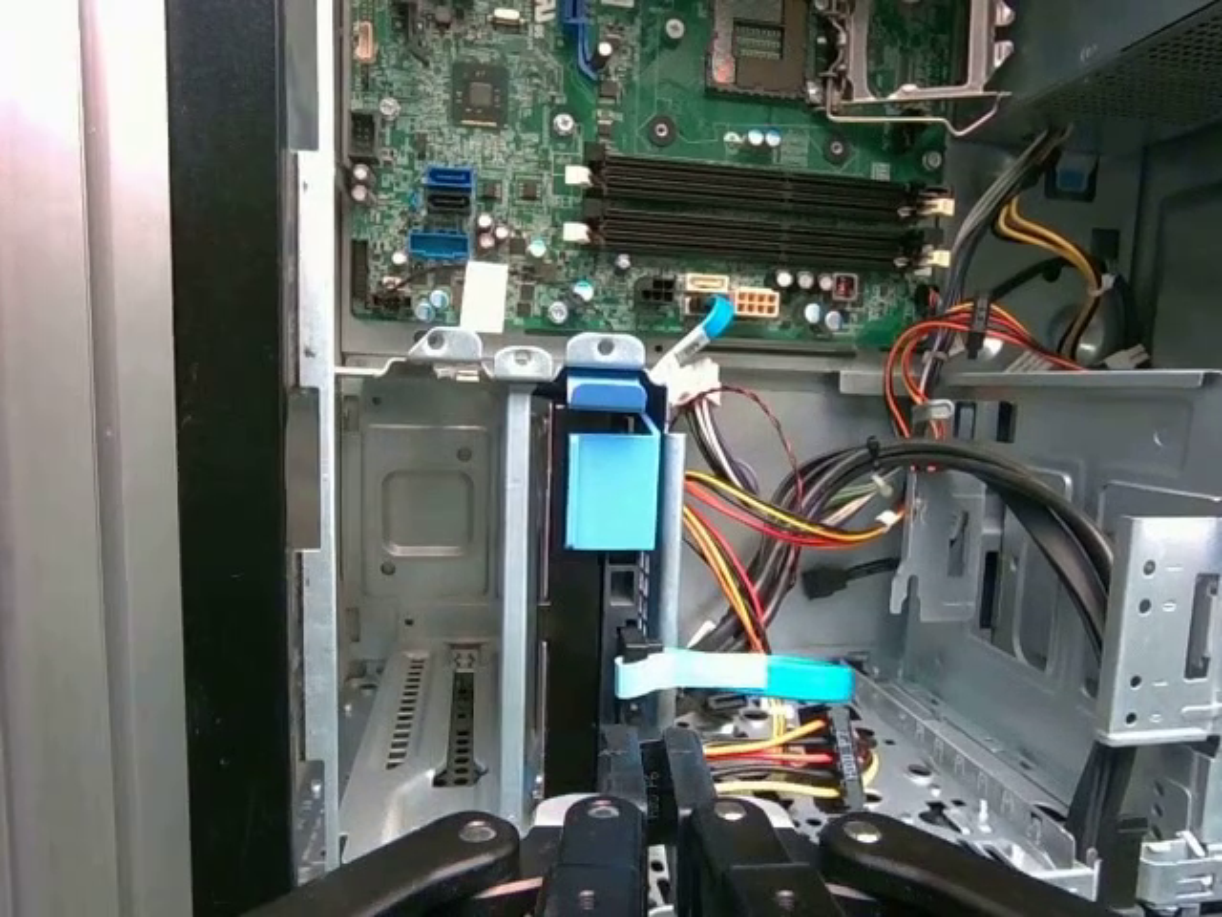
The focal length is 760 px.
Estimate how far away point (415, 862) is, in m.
0.094
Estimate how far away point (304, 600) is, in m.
0.152
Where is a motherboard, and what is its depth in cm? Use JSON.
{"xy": [569, 167], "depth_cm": 28.0}
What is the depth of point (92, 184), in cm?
28.7
